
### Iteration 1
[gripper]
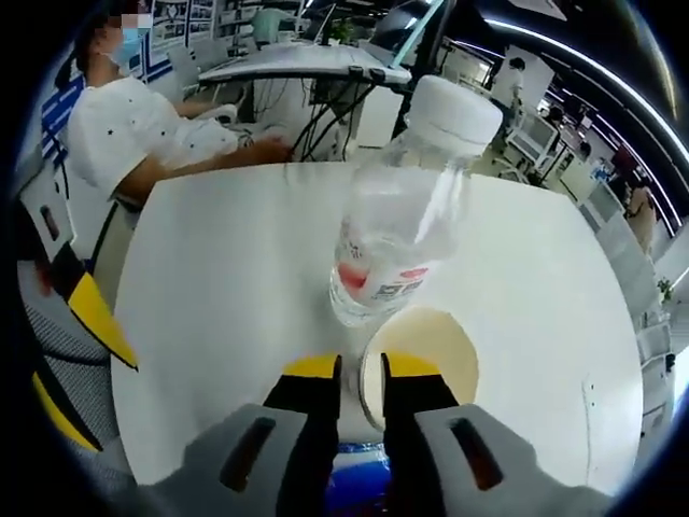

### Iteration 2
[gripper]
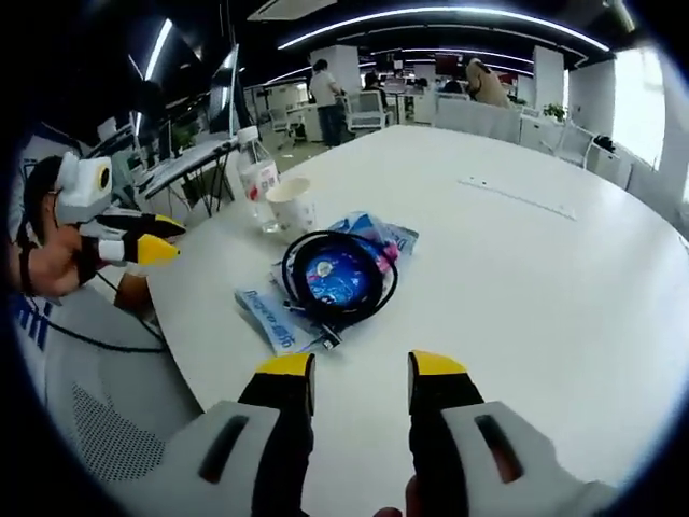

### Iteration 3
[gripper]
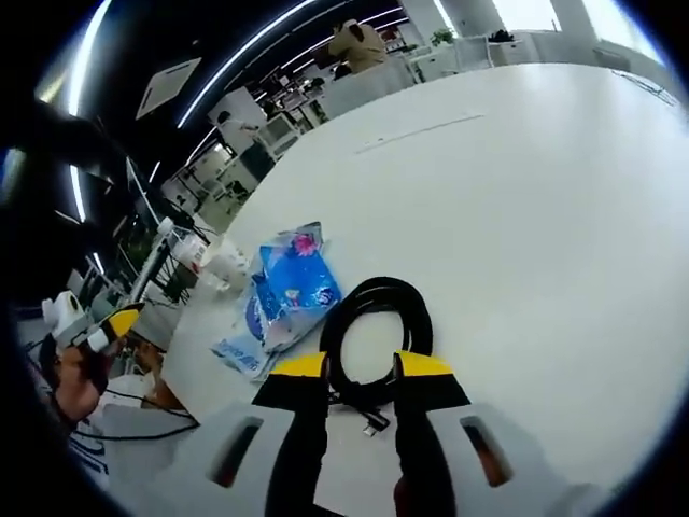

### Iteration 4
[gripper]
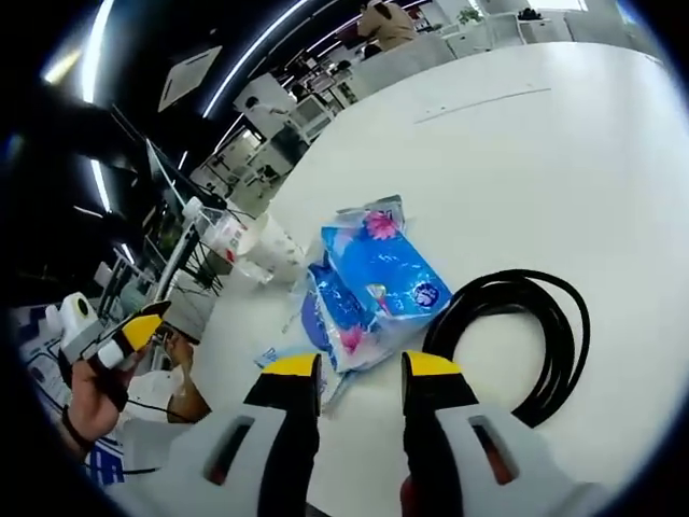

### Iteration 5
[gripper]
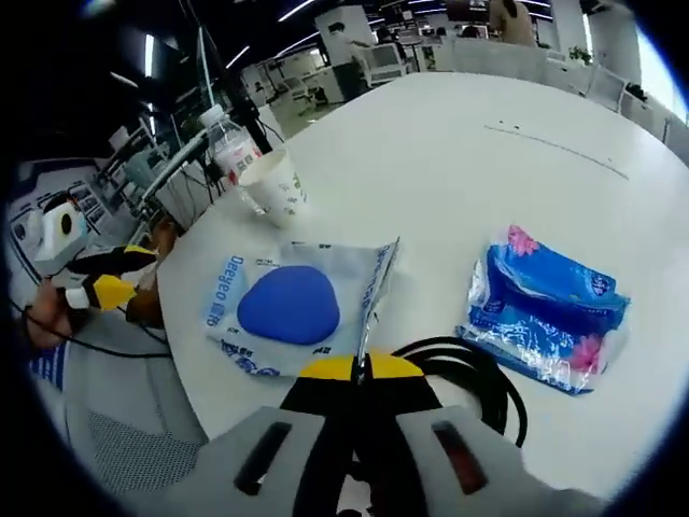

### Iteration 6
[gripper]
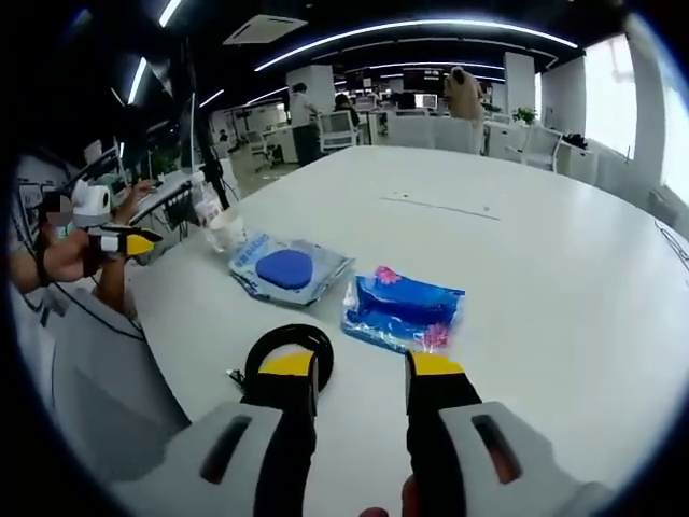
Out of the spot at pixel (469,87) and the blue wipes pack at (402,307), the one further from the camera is the spot at pixel (469,87).
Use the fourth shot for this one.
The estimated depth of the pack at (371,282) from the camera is 7.1 in.
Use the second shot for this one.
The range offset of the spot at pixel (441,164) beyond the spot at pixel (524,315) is 13.6 in.
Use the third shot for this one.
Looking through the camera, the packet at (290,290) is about 9.0 in away.
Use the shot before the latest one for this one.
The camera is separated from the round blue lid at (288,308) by 7.3 in.
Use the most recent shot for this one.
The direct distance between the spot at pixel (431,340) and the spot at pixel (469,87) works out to 106.2 in.
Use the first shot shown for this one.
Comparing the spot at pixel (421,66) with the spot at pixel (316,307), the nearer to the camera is the spot at pixel (316,307).
